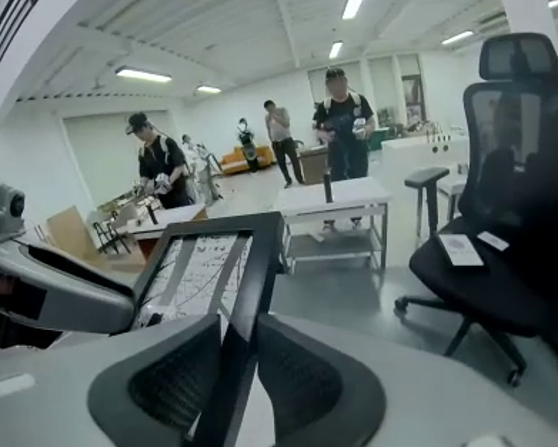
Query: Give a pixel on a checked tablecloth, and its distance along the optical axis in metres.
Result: I don't see any checked tablecloth in this image.
Query: For the point at x=60, y=102 and the white table seen at x=331, y=212, which is farther from the camera? Use a full sentence.
Result: As for the point at x=60, y=102 and the white table seen at x=331, y=212, the farther away is the point at x=60, y=102.
